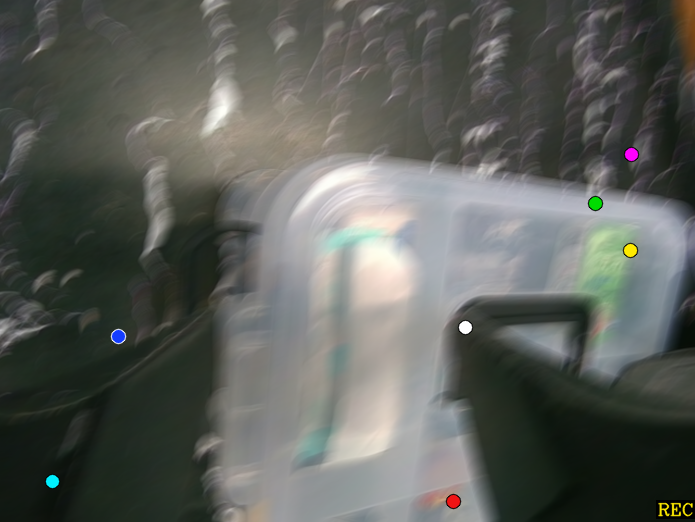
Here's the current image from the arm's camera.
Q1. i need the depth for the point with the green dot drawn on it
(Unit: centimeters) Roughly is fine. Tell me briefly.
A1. 18 centimeters from the camera.

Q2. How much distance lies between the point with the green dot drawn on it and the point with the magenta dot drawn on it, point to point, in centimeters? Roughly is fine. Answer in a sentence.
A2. That's roughly 26 centimeters.

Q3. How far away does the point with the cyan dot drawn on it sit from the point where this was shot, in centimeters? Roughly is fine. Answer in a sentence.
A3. It's about 6 centimeters away.

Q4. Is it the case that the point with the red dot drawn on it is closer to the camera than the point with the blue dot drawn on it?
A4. yes

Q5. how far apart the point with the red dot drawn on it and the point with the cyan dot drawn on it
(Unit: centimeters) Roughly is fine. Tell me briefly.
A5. Just about 16 centimeters.

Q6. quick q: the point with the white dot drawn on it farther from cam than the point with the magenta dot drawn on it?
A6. no

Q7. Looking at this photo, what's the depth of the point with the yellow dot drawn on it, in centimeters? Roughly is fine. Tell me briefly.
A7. About 19 centimeters.

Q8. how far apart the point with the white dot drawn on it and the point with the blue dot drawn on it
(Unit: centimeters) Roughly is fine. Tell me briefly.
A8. 19 centimeters

